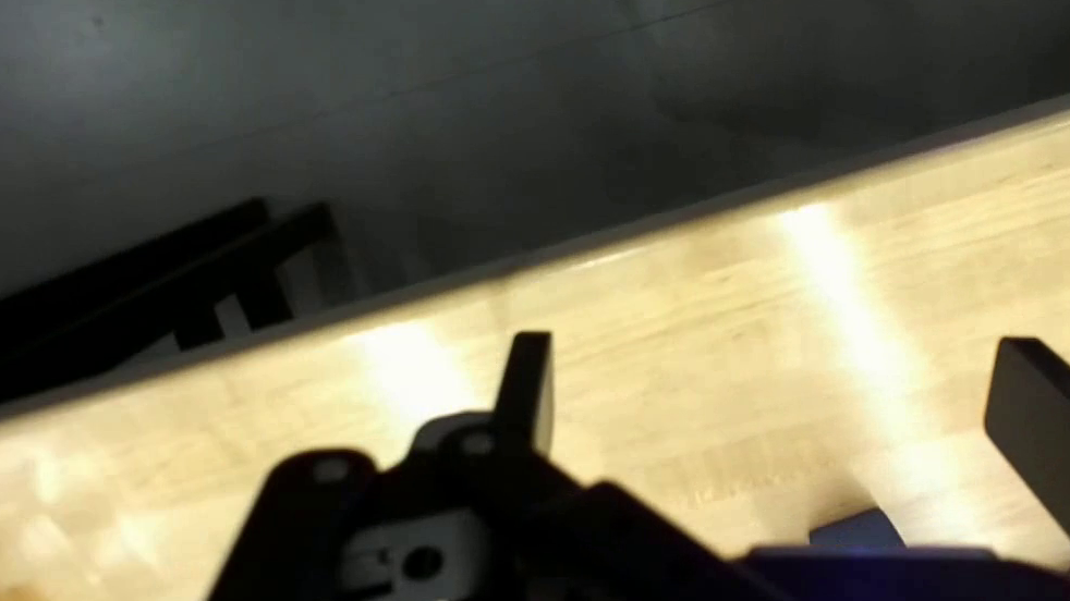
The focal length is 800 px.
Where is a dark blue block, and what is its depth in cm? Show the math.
Position in the image: (858, 531)
Endpoints: (810, 531), (895, 527)
Size in pixels = √((895 - 810)² + (531 - 527)²) = 85 px
Real size ≈ 3.7 cm
Depth = focal length × real size / size in pixels = 800 × 3.7 / 85 = 34.8 cm
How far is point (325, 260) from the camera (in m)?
1.350
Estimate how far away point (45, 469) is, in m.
0.353
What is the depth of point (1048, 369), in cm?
14.1
